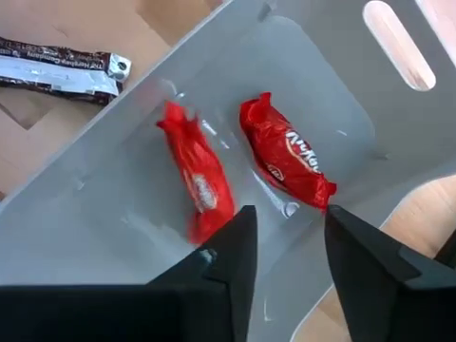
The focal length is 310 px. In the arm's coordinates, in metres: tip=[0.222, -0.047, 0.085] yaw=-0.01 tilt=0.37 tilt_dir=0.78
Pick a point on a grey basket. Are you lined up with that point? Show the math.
Grey basket: at (375, 142)
Going straight down, the gripper lands at: (246, 183)
Gap right in the picture ≈ 0.093 m
Gap up in the picture ≈ 0.027 m
Picture right, in the arm's axes = (cos(yaw), sin(yaw)) = (cos(-0.01), sin(-0.01)) = (1.000, -0.010)
Picture up, in the arm's axes = (-sin(yaw), cos(yaw)) = (0.010, 1.000)
Move = gap right × picture right + gap up × picture up = 0.093 × (1.000, -0.010) + 0.027 × (0.010, 1.000) = (0.093, 0.026) m
New position = tip + move = (0.222, -0.047) + (0.093, 0.026) = (0.315, -0.021) m
Distance to move = √(0.093² + 0.026²) = 0.097 m
Lined up (within 0.02 m)? 0.097 ≥ 0.02, so no
